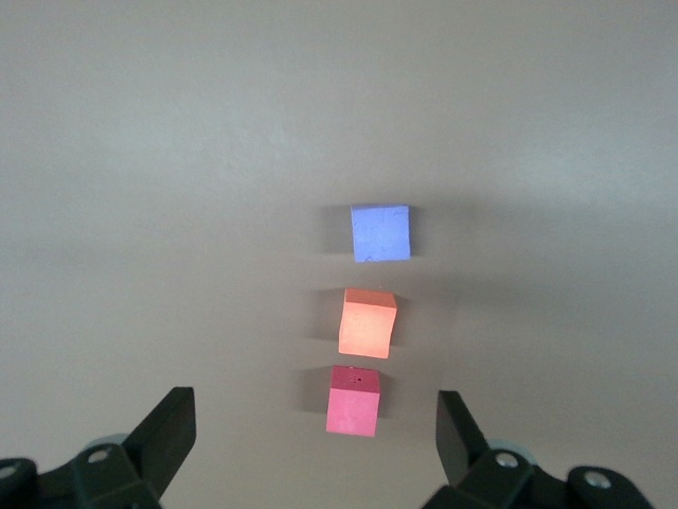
Prompt: is the red-pink cube at pixel (x=354, y=391) down or up from the purple-blue cube at pixel (x=379, y=225) in the photo? one word answer
Response: down

Prompt: In this gripper camera view, is the red-pink cube at pixel (x=354, y=391) too wide to fit between fingers that open to 14 cm?
Response: nope

Prompt: Check this for me: is the purple-blue cube at pixel (x=379, y=225) wider than 10 cm?
Response: nope

Prompt: So the gripper opens to 8 cm. Is the small matte orange foam-like cube at pixel (x=368, y=317) narrow enough for it?
Response: yep

